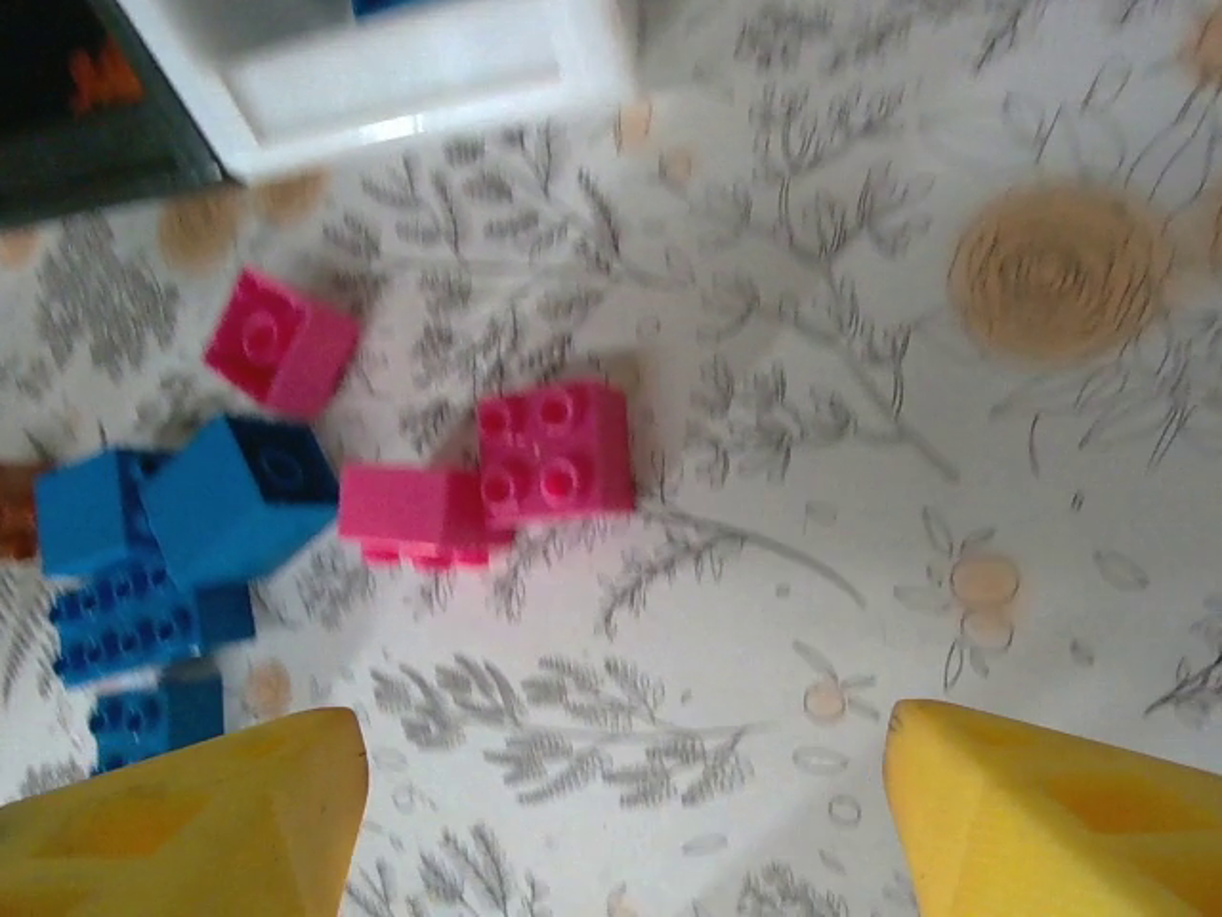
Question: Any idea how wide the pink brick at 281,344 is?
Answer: 3.7 centimetres.

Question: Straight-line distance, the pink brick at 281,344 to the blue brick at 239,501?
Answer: 4.6 centimetres.

